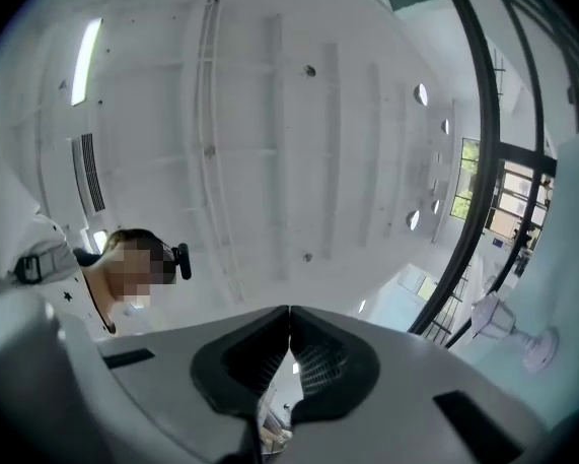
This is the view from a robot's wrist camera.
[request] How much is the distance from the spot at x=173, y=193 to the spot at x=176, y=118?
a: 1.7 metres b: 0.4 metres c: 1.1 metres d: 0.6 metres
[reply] c
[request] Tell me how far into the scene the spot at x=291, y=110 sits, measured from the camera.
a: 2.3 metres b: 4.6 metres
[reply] a
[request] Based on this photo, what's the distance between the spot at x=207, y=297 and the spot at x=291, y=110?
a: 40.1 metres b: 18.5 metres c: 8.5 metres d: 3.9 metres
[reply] d
